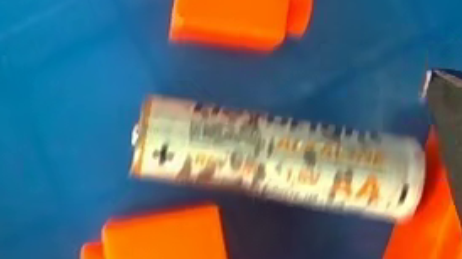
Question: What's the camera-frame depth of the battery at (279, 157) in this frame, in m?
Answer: about 0.106 m

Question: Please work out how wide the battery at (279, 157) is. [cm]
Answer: about 1.3 cm

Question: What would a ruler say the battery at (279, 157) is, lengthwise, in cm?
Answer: about 4.7 cm

